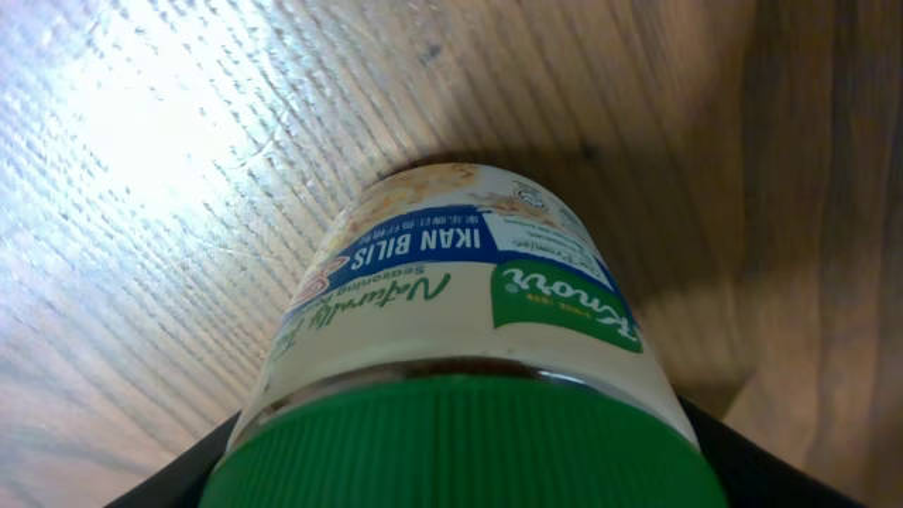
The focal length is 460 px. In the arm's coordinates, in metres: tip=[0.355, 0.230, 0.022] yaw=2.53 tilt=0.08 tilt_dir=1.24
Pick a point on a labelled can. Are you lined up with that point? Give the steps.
Labelled can: at (462, 385)
Spot straight below the gripper: (444, 323)
Error right in the picture ≈ 0.001 m
Error up in the picture ≈ 0.037 m (measured parallel to the ground, though from here the point appears below the landing spot)
Picture right, in the arm's axes = (cos(yaw), sin(yaw)) = (cos(2.53), sin(2.53)) = (-0.819, 0.574)
Picture up, in the arm's axes = (-sin(yaw), cos(yaw)) = (-0.574, -0.819)
Move = error right × picture right + error up × picture up = 0.001 × (-0.819, 0.574) + 0.037 × (-0.574, -0.819) = (-0.022, -0.030) m
New position = tip + move = (0.355, 0.230) + (-0.022, -0.030) = (0.333, 0.200) m
Length of the move = √((-0.022)² + (-0.030)²) = 0.037 m
Lined up (within 0.02 m)? 0.037 ≥ 0.02, so no
